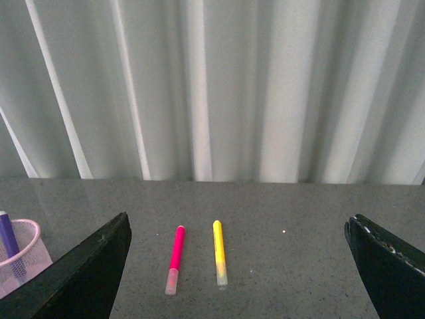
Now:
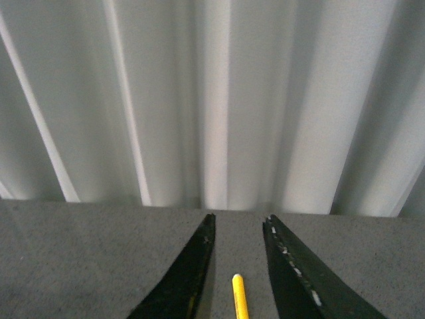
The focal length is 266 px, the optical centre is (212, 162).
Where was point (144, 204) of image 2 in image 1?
[144, 178]
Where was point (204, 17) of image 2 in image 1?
[187, 25]
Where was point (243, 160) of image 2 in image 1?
[223, 137]
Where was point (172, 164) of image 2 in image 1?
[167, 143]
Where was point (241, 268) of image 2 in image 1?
[221, 218]
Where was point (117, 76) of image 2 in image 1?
[123, 71]
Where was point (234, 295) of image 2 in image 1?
[213, 233]
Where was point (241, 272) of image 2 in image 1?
[220, 220]
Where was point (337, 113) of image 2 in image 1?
[291, 95]
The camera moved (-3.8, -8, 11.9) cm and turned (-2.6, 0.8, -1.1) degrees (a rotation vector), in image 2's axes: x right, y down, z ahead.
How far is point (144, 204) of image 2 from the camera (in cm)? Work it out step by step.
In image 1: (144, 178)
Lens distortion: small
With the camera's turn undone = (144, 178) rotated by (2.6, -0.8, 1.1) degrees = (140, 165)
Parallax in y = 165 − 204 = -39 px
Pixels from centre = 165 − 162 = 3 px
Depth = (focal length × move down − pixels from centre × move ahead) ÷ parallax = (266 × (-8) − 3 × 11.9) ÷ (-39) = (-2128 − 35.7) ÷ (-39) = -2163.7 ÷ (-39) = 55.5 cm
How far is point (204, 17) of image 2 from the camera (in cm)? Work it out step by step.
In image 1: (187, 25)
Lens distortion: small
With the camera's turn undone = (187, 25) rotated by (2.6, -0.8, 1.1) degrees = (185, 9)
Parallax in x = 185 − 204 = -19 px
Pixels from centre = 185 − 212 = -27 px
Depth = (focal length × move right − pixels from centre × move ahead) ÷ parallax = (266 × (-3.8) − (-27) × 11.9) ÷ (-19) = (-1010.8 − (-321.3)) ÷ (-19) = -689.5 ÷ (-19) = 36.3 cm
